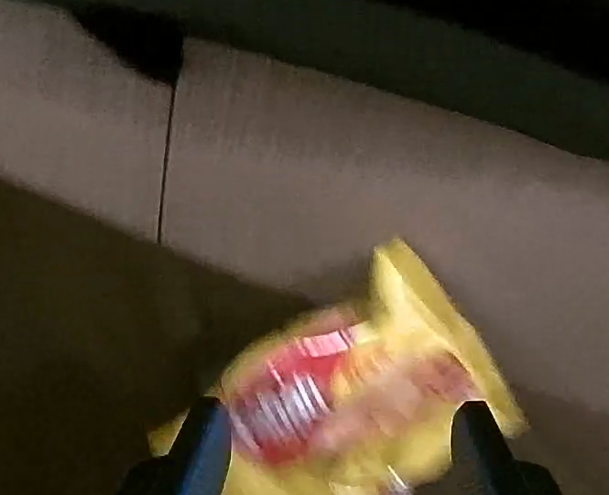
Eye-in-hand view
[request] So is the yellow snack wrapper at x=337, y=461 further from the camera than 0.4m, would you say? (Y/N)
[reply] N.
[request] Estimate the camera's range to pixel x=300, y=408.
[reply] 0.161m.
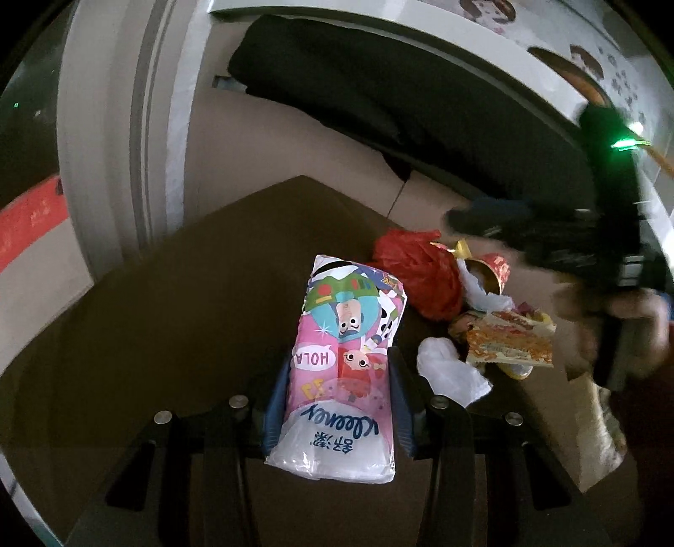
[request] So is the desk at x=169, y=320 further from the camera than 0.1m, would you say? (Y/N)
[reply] Y.
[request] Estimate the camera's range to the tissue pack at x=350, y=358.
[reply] 0.104m.
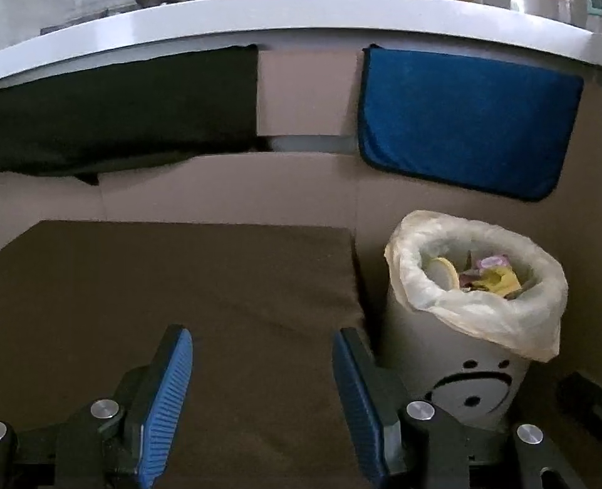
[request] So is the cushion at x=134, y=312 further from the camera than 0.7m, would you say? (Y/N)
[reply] N.
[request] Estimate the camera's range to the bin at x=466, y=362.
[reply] 0.388m.
